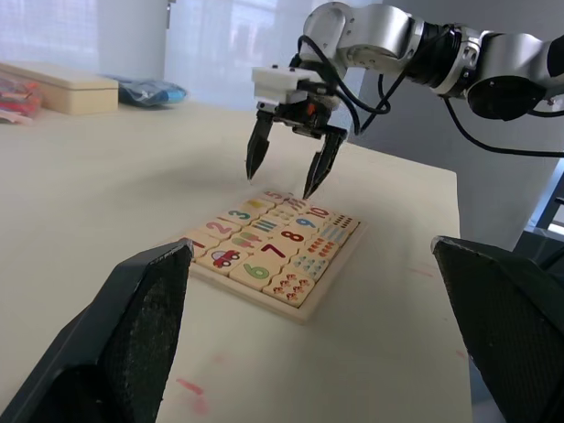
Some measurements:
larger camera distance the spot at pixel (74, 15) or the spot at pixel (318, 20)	spot at pixel (74, 15)
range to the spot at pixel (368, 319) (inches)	9.7
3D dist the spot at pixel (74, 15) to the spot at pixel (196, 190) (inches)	28.5
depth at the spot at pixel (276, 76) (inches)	13.2
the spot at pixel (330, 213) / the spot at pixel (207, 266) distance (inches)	6.9
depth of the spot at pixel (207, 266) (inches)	10.3
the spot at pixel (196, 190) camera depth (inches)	15.4
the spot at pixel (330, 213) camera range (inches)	15.6
